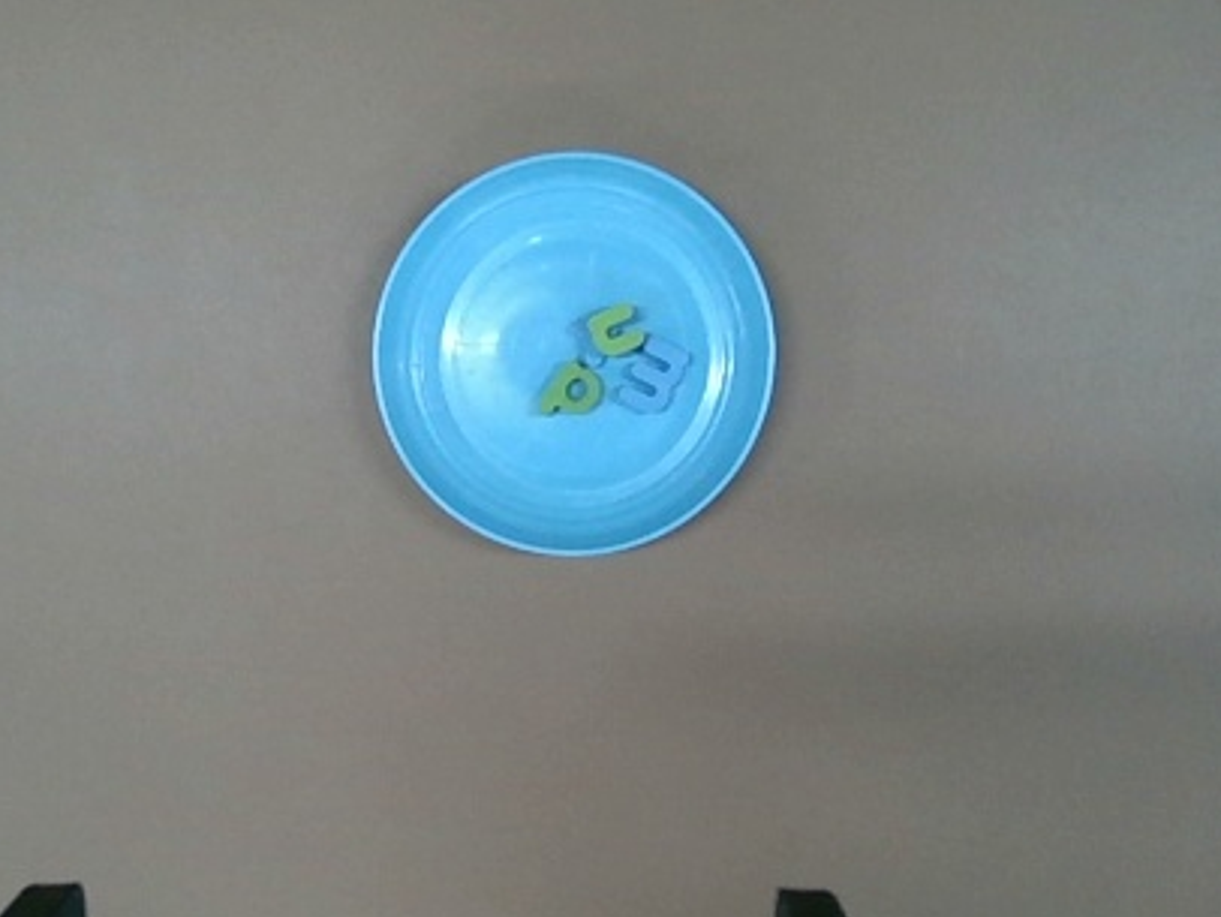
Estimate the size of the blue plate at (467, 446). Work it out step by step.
Actual size ≈ 20.2 cm
Edge pixels: (371, 354), (777, 354)
Size in the image = 777 − 371 = 406 px
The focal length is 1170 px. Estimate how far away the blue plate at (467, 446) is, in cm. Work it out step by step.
Distance from the camera = focal length × actual size ÷ size in the image = 1170 × 20.2 ÷ 406 = 58.2 cm
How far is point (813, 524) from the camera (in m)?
0.609
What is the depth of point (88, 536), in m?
0.624
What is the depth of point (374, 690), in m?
0.627
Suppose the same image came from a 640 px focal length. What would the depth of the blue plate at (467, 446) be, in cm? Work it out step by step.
Distance from the camera = focal length × actual size ÷ size in the image = 640 × 20.2 ÷ 406 = 31.8 cm
